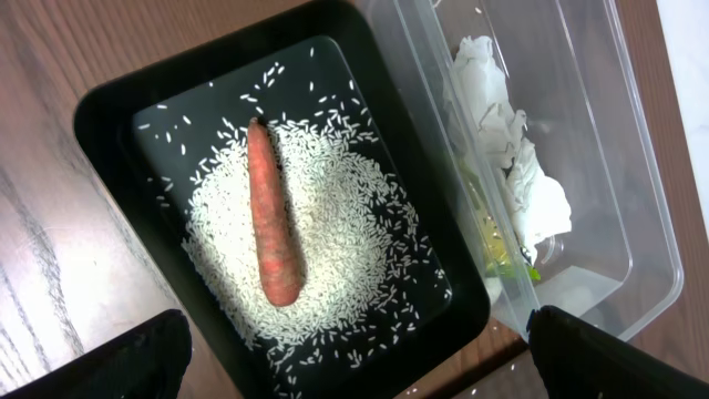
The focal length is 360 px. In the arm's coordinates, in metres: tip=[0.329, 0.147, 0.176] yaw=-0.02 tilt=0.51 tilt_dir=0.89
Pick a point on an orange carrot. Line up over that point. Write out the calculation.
Orange carrot: pixel (281, 283)
Where the gripper would land: (278, 235)
Gap right in the image ≈ 0.002 m
Gap up in the image ≈ -0.034 m
Image right, in the arm's axes = (cos(yaw), sin(yaw)) = (cos(-0.02), sin(-0.02)) = (1.000, -0.020)
Image up, in the arm's axes = (-sin(yaw), cos(yaw)) = (0.020, 1.000)
Move = gap right × image right + gap up × image up = 0.002 × (1.000, -0.020) + (-0.034) × (0.020, 1.000) = (0.001, -0.034) m
New position = tip + move = (0.329, 0.147) + (0.001, -0.034) = (0.330, 0.113) m
Distance to move = √(0.001² + (-0.034)²) = 0.034 m
Lined up already (within 0.02 m)? 0.034 ≥ 0.02, so no
